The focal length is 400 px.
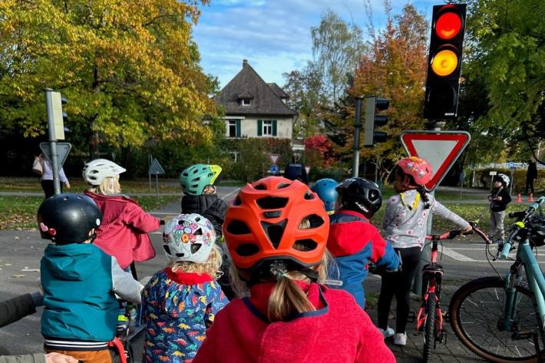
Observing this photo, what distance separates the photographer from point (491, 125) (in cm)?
1114

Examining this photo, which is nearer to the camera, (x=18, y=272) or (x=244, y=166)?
(x=18, y=272)

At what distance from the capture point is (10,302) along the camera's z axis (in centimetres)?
234

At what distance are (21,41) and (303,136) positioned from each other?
41597mm

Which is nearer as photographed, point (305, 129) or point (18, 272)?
point (18, 272)

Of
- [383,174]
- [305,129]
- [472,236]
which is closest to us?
[472,236]

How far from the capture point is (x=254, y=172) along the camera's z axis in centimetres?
3412

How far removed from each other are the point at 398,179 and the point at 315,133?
48.4 meters

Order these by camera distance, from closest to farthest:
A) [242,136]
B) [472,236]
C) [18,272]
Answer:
[18,272], [472,236], [242,136]

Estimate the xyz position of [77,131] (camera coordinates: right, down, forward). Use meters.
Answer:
(-15.03, -3.84, 31.11)

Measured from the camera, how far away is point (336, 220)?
3.05 metres

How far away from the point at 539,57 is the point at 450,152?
595 cm

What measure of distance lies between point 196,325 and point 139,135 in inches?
683

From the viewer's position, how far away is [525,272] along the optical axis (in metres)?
3.68

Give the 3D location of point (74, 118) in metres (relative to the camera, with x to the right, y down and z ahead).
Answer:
(-9.67, -3.07, 19.70)

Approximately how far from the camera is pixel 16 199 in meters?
15.4

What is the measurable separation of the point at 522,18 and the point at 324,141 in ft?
74.8

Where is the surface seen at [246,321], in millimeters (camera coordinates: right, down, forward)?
(-84, 459, 1327)

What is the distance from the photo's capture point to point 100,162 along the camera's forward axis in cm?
393

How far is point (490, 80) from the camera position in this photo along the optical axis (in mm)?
9766

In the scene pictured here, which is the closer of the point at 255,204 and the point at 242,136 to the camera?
the point at 255,204

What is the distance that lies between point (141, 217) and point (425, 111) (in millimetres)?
3604

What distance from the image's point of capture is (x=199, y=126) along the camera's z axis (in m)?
22.3
